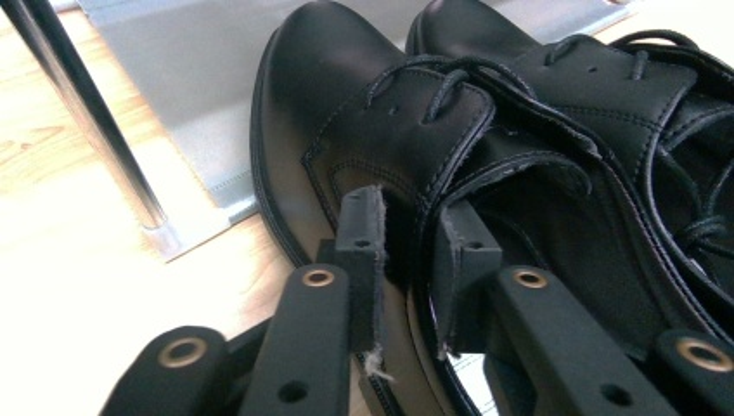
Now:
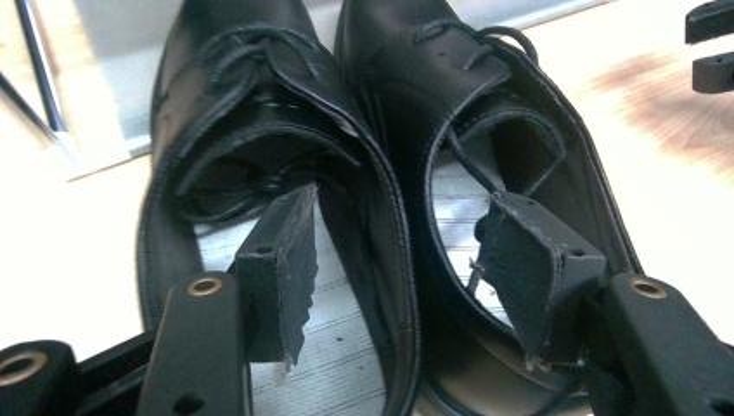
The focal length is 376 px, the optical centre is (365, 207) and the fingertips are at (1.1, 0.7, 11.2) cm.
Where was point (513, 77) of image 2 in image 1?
[699, 76]
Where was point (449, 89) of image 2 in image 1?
[633, 102]
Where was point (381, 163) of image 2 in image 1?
[624, 186]
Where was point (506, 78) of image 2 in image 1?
[696, 79]
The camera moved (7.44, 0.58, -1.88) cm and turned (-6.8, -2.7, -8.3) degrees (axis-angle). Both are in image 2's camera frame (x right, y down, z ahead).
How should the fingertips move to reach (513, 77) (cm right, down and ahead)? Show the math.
Match in image 1: (699, 76)
Lens distortion: small
With the camera's turn undone = (699, 76) rotated by (6.8, 2.7, 8.3) degrees = (769, 73)
Disparity in x = 769 - 513 = 256 px
Pixels from centre = 769 - 365 = 404 px
Depth = (focal length × move right - pixels from centre × move ahead) / disparity = (376 × 7.44 - 404 × (-1.88)) / 256 = (2797.44 - (-759.52)) / 256 = 3556.96 / 256 = 13.9 cm
Right of the camera = (x - centre x) × depth / focal length = (513 - 365) × 13.9 / 376 = 5.5 cm
Down from the camera = (y - centre y) × depth / focal length = (77 - 207) × 13.9 / 376 = -4.8 cm
Offset = (right, down, depth) - fingertips = (5.5, -4.8, 13.9) - (1.1, 0.7, 11.2) = (4.4, -5.5, 2.7) cm
Would the fingertips close on that exact spot? no
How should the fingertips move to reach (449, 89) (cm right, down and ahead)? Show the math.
Match in image 1: (633, 102)
Lens distortion: small
With the camera's turn undone = (633, 102) rotated by (6.8, 2.7, 8.3) degrees = (688, 92)
Disparity in x = 688 - 449 = 239 px
Pixels from centre = 688 - 365 = 323 px
Depth = (focal length × move right - pixels from centre × move ahead) / disparity = (376 × 7.44 - 323 × (-1.88)) / 239 = (2797.44 - (-607.24)) / 239 = 3404.68 / 239 = 14.2 cm
Right of the camera = (x - centre x) × depth / focal length = (449 - 365) × 14.2 / 376 = 3.2 cm
Down from the camera = (y - centre y) × depth / focal length = (89 - 207) × 14.2 / 376 = -4.5 cm
Offset = (right, down, depth) - fingertips = (3.2, -4.5, 14.2) - (1.1, 0.7, 11.2) = (2.1, -5.2, 3.0) cm
Would the fingertips close on that exact spot? no
